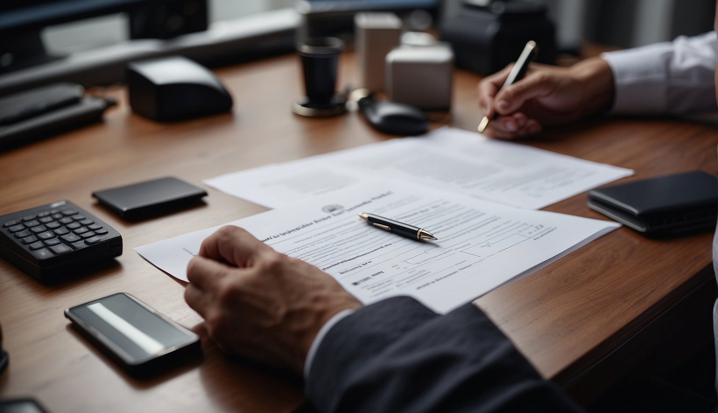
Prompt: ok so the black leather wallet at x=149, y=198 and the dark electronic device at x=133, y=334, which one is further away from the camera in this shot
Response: The black leather wallet.

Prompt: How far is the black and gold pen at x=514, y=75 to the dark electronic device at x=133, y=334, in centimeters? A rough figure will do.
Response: 50 centimeters.

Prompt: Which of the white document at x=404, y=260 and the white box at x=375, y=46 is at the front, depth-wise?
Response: The white document.

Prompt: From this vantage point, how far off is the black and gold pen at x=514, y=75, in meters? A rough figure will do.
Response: 0.97 meters.

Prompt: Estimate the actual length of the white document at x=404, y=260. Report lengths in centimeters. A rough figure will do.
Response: 36 centimeters.

